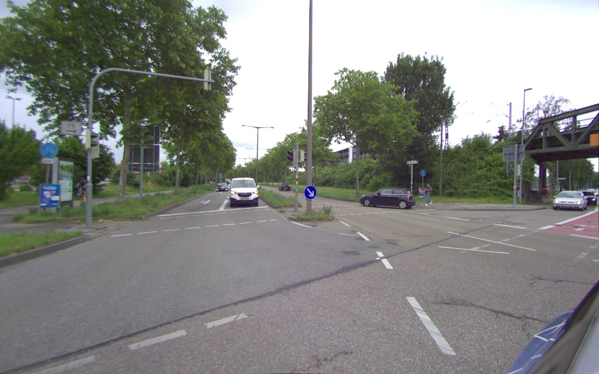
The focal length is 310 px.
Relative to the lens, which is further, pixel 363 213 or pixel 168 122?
pixel 168 122

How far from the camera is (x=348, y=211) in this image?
17.2 metres

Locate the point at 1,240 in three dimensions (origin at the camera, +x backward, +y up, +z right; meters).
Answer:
(-6.56, -1.16, -6.24)

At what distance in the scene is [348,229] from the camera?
34.2 ft

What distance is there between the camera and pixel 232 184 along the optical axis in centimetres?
2025

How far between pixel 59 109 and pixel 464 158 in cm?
3736

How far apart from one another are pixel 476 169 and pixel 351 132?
46.9ft

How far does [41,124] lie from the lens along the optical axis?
14648mm

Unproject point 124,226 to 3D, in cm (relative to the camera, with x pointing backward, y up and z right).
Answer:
(-1098, -146, -606)

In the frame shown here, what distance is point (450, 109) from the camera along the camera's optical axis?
38.8 m

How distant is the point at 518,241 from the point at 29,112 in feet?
65.5

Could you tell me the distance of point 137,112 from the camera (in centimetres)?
2132

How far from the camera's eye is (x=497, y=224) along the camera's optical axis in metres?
12.6

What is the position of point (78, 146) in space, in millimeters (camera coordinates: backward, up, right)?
(-26133, 3003, -18338)

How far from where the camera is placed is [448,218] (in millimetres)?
15221

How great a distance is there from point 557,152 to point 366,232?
38.0 m

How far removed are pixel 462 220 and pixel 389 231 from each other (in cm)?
618

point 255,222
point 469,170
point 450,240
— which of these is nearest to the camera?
point 450,240

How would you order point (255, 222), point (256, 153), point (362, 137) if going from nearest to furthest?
point (255, 222) → point (362, 137) → point (256, 153)

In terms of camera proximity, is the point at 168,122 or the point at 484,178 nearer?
the point at 168,122

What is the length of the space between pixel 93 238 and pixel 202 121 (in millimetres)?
20919

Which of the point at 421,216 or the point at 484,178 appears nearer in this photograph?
the point at 421,216

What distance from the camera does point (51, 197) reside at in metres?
12.1
